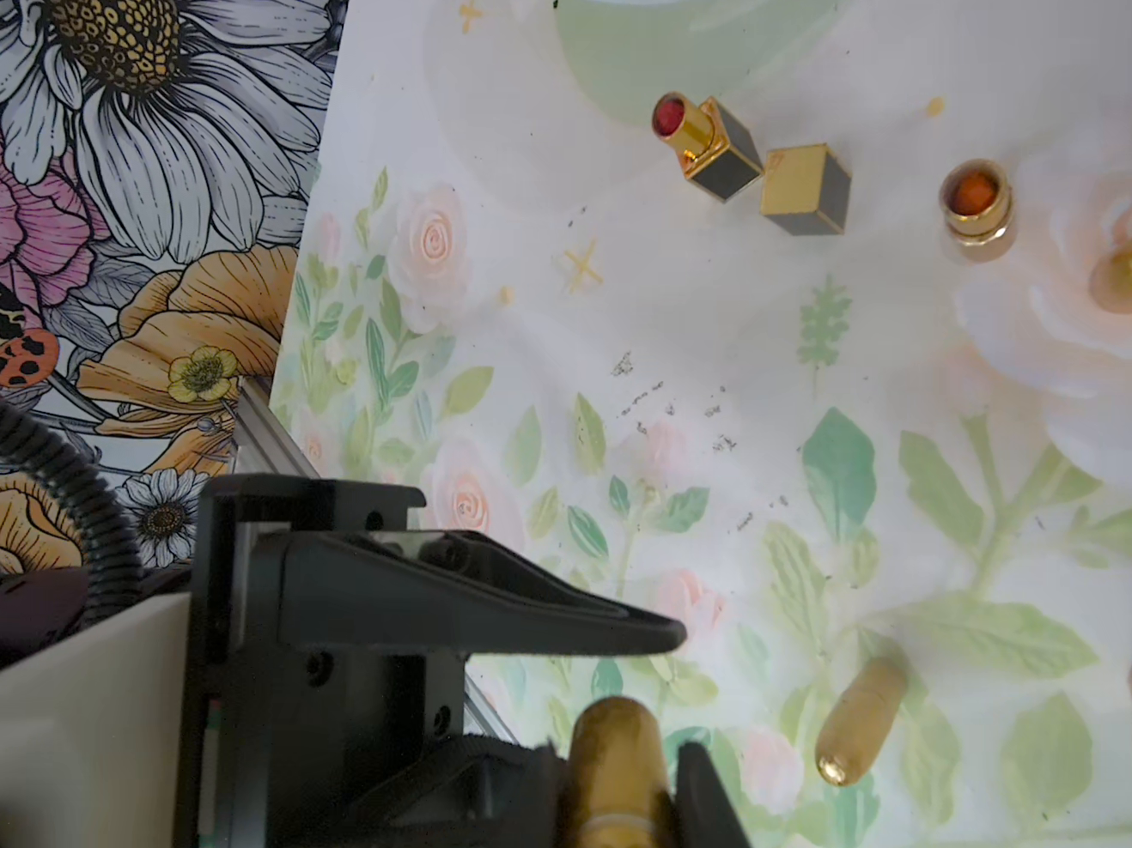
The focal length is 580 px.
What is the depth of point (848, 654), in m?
0.255
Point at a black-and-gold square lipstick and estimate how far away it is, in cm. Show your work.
Position in the image: (702, 130)
Endpoints: (679, 159), (736, 118)
Span in pixels = sqrt((736 - 679)**2 + (159 - 118)**2) = 70 px
True span ~ 3.0 cm
Distance = focal length * true span / span in pixels = 580 * 3.0 / 70 = 24.9 cm
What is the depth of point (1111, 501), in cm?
19.8
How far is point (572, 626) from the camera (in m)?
0.121
